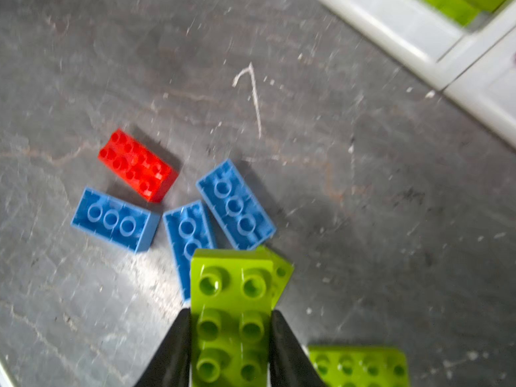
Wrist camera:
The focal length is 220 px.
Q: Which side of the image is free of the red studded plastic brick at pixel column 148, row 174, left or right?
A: right
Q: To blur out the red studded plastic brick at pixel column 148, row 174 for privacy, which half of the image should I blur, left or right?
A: left
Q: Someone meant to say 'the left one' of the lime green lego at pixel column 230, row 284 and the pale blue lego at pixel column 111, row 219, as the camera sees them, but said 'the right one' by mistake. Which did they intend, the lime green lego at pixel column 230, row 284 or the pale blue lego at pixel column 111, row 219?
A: the pale blue lego
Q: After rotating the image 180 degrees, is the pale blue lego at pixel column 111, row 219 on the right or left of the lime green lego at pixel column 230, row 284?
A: right
